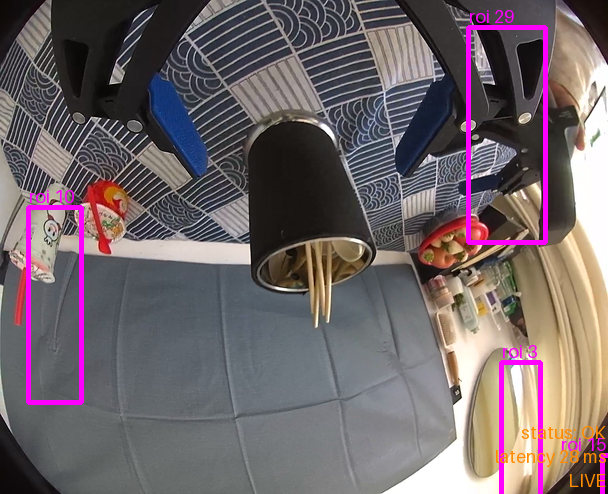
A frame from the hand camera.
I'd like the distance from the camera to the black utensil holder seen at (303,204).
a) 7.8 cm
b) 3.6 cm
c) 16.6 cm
c) 16.6 cm
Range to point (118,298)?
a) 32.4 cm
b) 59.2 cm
a) 32.4 cm
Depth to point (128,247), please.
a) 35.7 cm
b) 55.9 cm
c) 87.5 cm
a) 35.7 cm
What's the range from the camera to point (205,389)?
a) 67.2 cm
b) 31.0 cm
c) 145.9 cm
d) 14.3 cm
b) 31.0 cm
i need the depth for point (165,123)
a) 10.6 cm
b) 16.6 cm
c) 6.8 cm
c) 6.8 cm
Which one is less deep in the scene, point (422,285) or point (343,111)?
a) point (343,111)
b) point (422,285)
a) point (343,111)
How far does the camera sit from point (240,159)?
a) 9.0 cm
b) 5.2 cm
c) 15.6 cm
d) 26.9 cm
d) 26.9 cm
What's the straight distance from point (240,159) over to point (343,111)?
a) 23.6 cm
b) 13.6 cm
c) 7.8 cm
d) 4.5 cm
b) 13.6 cm
